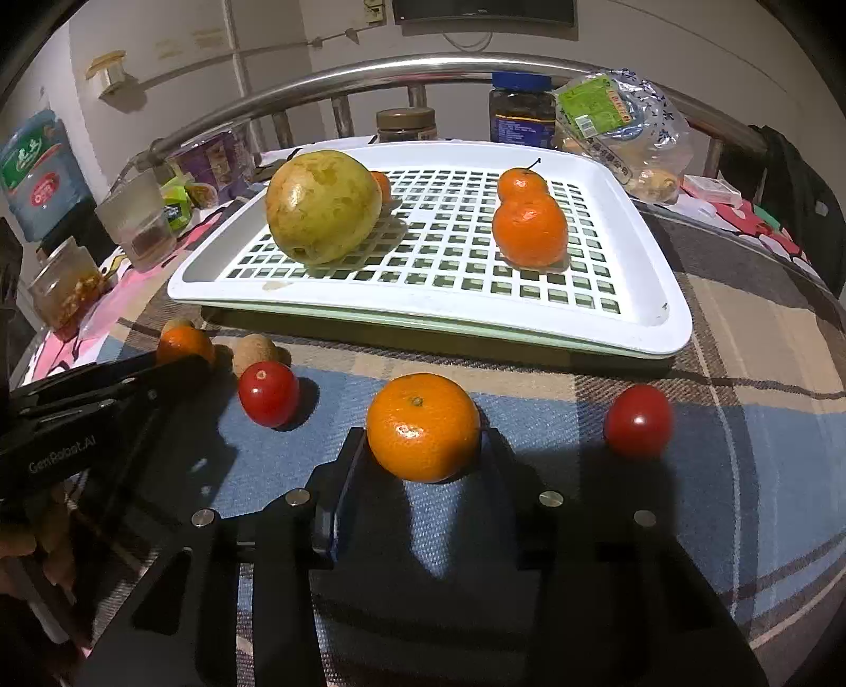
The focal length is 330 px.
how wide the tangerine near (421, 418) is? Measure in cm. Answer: approx. 4.0 cm
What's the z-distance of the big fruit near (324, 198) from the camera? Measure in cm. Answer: approx. 15.2 cm
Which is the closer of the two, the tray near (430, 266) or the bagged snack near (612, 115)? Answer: the tray
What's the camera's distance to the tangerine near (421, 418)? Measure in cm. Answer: approx. 10.4 cm
